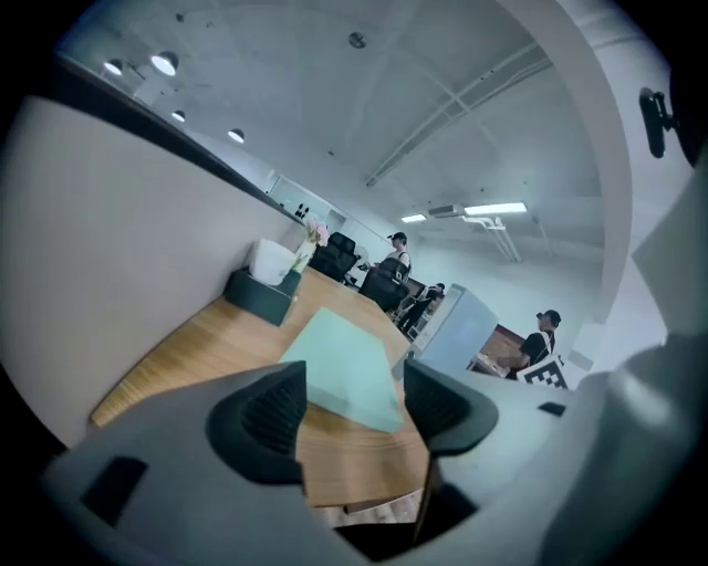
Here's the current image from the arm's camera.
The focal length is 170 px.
What's the depth to the green document case at (342, 364) (centimetres)?

Looking through the camera, the green document case at (342, 364) is about 31 centimetres away.

Which one's further back, point (372, 296) or point (426, 200)?

Between point (372, 296) and point (426, 200), the object deeper in the scene is point (426, 200).

Which one is farther, camera-wise: point (313, 322) or point (351, 130)?

Of point (313, 322) and point (351, 130), the more distant from the viewpoint is point (351, 130).

What's the distance to point (389, 198) from the camera position (centimetres)?

In this image, the depth of point (389, 198) is roughly 543 centimetres.

